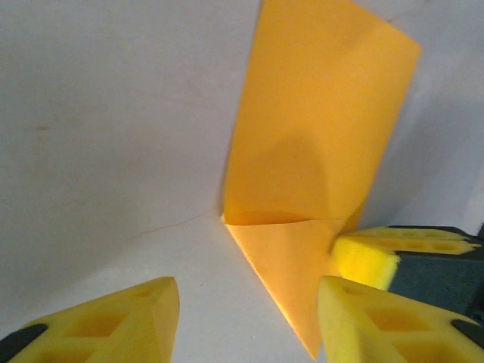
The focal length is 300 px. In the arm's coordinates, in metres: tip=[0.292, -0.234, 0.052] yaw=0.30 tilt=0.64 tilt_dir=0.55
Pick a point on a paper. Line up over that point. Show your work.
Paper: at (328, 79)
Where the gripper would land: (196, 247)
Error right in the image ≈ 0.069 m
Error up in the image ≈ 0.065 m
Image right, in the arm's axes = (cos(yaw), sin(yaw)) = (cos(0.30), sin(0.30)) = (0.955, 0.296)
Image up, in the arm's axes = (-sin(yaw), cos(yaw)) = (-0.296, 0.955)
Move = error right × image right + error up × image up = 0.069 × (0.955, 0.296) + 0.065 × (-0.296, 0.955) = (0.047, 0.082) m
Target = tip + move = (0.292, -0.234) + (0.047, 0.082) = (0.339, -0.152) m
Length of the move = √(0.047² + 0.082²) = 0.095 m
Already lined up (within 0.02 m)? 0.095 ≥ 0.02, so no
